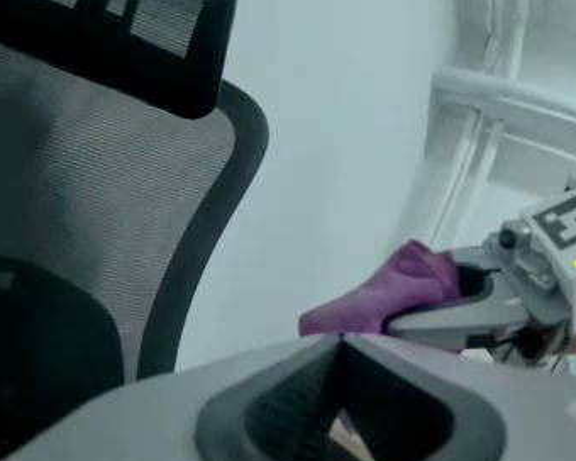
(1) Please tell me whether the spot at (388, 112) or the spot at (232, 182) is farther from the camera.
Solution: the spot at (388, 112)
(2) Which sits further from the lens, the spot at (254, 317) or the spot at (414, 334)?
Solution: the spot at (254, 317)
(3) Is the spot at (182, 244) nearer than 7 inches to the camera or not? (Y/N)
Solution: N
